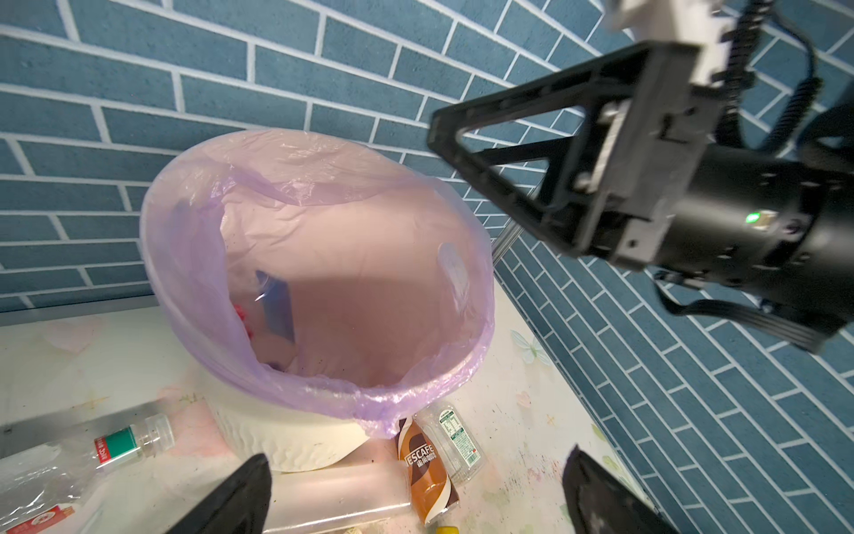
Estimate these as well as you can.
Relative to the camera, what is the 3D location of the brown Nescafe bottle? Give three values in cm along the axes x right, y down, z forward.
(2.4, 24.0, 38.1)
